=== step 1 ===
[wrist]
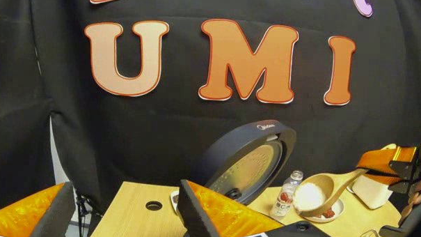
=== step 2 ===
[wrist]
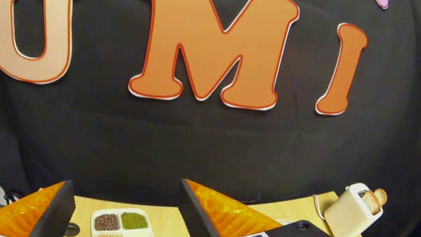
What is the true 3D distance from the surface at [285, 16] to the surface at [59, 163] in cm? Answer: 80.4 centimeters
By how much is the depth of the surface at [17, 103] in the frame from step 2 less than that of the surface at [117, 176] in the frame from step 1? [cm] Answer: 55.2 centimeters
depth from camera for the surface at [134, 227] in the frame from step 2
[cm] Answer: 52.6 centimeters
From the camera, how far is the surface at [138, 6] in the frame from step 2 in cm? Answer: 37.8 centimeters
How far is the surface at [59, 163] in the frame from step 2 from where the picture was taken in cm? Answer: 58.4 centimeters
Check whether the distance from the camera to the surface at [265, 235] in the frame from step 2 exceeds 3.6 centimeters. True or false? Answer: true
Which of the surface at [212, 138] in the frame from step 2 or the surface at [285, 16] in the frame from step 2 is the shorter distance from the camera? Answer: the surface at [285, 16] in the frame from step 2
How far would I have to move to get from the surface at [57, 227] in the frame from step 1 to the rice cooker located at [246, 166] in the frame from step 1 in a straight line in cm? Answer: 33.3 centimeters
